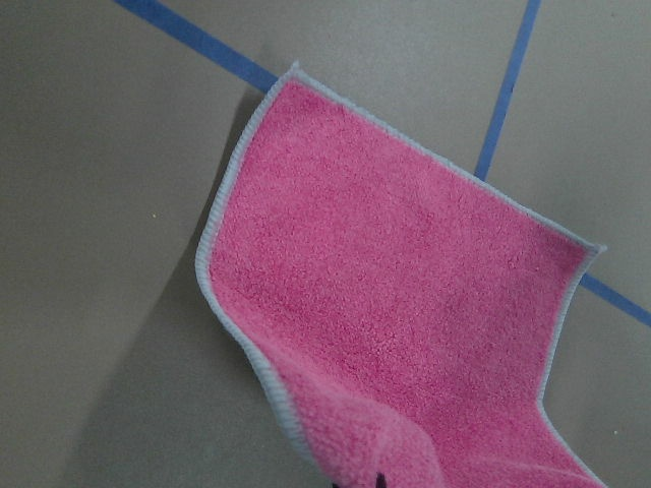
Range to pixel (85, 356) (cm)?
The distance between the lens and pixel (85, 356) is 19.4 cm.
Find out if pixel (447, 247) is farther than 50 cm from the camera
no
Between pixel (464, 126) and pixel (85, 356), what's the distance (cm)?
Going straight from pixel (464, 126) to pixel (85, 356) covers 23.2 cm.
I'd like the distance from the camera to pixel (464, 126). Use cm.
From where the picture was taken, pixel (464, 126) is about 28.1 cm away.
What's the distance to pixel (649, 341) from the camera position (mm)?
The distance between the lens and pixel (649, 341) is 377 mm.
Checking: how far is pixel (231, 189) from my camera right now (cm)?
Pixel (231, 189) is at a depth of 21.6 cm.
